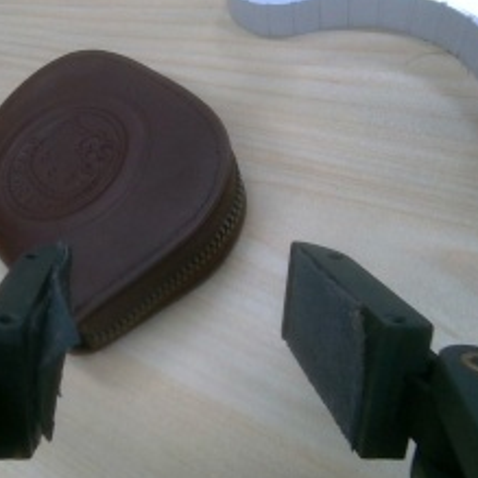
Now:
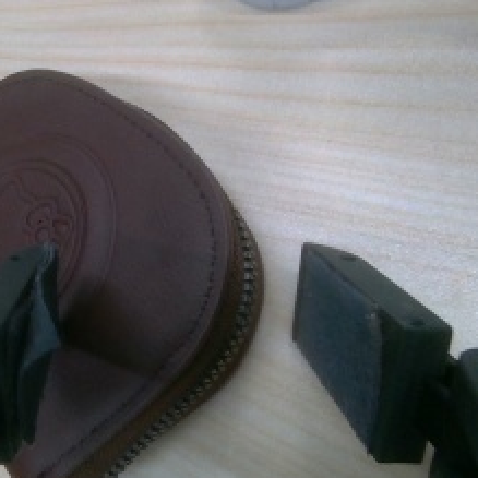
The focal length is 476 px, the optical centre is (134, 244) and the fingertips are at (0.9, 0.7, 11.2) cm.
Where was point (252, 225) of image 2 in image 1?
[243, 172]
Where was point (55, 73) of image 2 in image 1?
[109, 54]
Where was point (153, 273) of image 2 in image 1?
[173, 179]
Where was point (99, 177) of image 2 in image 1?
[139, 120]
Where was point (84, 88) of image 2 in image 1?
[133, 65]
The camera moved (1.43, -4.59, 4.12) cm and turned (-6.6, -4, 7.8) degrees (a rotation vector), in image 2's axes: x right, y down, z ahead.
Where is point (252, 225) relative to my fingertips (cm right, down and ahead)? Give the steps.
Same point in image 1: (243, 172)
Lens distortion: small
Without the rotation = (243, 172) rotated by (6.6, 4, -7.8) degrees = (267, 96)
Shift in y = 96 - 225 = -129 px
Pixels from centre = 96 - 244 = -148 px
Depth = (focal length * move down - pixels from centre * move ahead) / shift = (476 * (-4.59) - (-148) * 4.12) / (-129) = (-2184.84 - (-609.76)) / (-129) = -1575.08 / (-129) = 12.2 cm
Right of the camera = (x - centre x) * depth / focal length = (252 - 134) * 12.2 / 476 = 3.0 cm
Down from the camera = (y - centre y) * depth / focal length = (225 - 244) * 12.2 / 476 = -0.5 cm
Offset = (right, down, depth) - fingertips = (3.0, -0.5, 12.2) - (0.9, 0.7, 11.2) = (2.1, -1.2, 1.0) cm
Between the fingers? maybe
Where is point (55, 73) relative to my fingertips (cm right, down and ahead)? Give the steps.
Same point in image 1: (109, 54)
Lens distortion: small
Without the rotation = (109, 54) rotated by (6.6, 4, -7.8) degrees = (111, -9)
Shift in y = -9 - 73 = -82 px
Pixels from centre = -9 - 244 = -253 px
Depth = (focal length * move down - pixels from centre * move ahead) / shift = (476 * (-4.59) - (-253) * 4.12) / (-82) = (-2184.84 - (-1042.36)) / (-82) = -1142.48 / (-82) = 13.9 cm
Right of the camera = (x - centre x) * depth / focal length = (55 - 134) * 13.9 / 476 = -2.3 cm
Down from the camera = (y - centre y) * depth / focal length = (73 - 244) * 13.9 / 476 = -5.0 cm
Offset = (right, down, depth) - fingertips = (-2.3, -5.0, 13.9) - (0.9, 0.7, 11.2) = (-3.2, -5.7, 2.7) cm
Between the fingers? no
